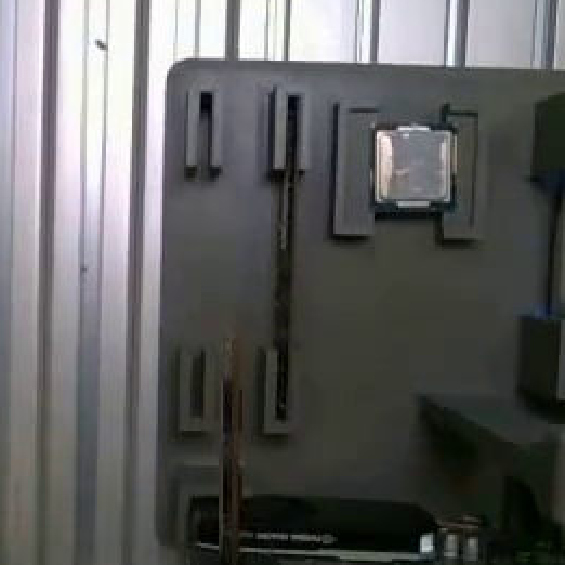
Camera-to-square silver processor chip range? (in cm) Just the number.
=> 36
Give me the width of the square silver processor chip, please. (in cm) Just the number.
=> 3
